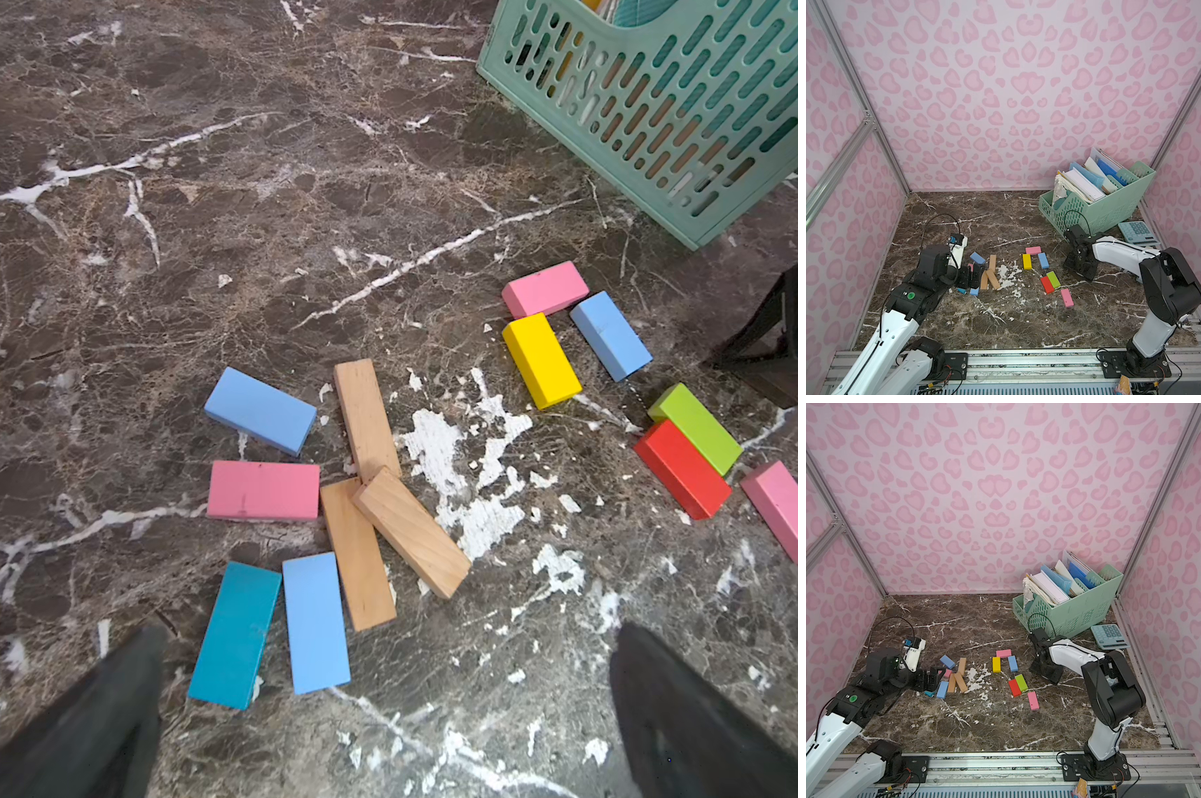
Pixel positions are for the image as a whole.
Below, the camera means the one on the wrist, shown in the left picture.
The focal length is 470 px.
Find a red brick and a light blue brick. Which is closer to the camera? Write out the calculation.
Red brick: at (679, 470), depth ≈ 31.7 cm
Light blue brick: at (315, 620), depth ≈ 24.7 cm
Comparison: 24.7 < 31.7
Closer to the camera: light blue brick
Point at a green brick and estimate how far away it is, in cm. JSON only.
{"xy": [694, 429], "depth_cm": 33.1}
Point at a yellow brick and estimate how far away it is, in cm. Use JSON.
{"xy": [540, 359], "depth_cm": 32.7}
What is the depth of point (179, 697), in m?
0.24
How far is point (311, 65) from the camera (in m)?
0.41
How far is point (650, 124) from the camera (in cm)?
37.9
